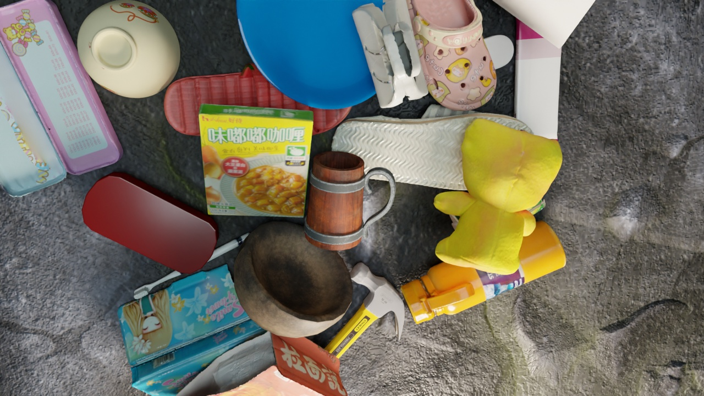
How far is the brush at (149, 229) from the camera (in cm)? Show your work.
Edge pixels: (88, 191), (212, 253)
True size across the view ≈ 18.6 cm
Size in pixels = √((212 − 88)² + (253 − 191)²) = 139 px
Focal length ≈ 500 px
Distance = focal length × true size / size in pixels = 500 × 18.6 / 139 = 66.9 cm
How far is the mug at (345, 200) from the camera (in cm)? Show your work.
Edge pixels: (346, 152), (346, 250)
True size across the view ≈ 12.9 cm
Size in pixels = 250 − 152 = 98 px
Distance = focal length × true size / size in pixels = 500 × 12.9 / 98 = 65.8 cm
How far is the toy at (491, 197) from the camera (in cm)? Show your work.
Edge pixels: (520, 130), (463, 267)
True size across the view ≈ 18.8 cm
Size in pixels = √((520 − 463)² + (267 − 130)²) = 148 px
Distance = focal length × true size / size in pixels = 500 × 18.8 / 148 = 63.5 cm
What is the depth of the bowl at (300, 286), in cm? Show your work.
Edge pixels: (233, 279), (351, 280)
True size across the view ≈ 15.7 cm
Size in pixels = √((351 − 233)² + (280 − 279)²) = 118 px
Distance = focal length × true size / size in pixels = 500 × 15.7 / 118 = 66.5 cm
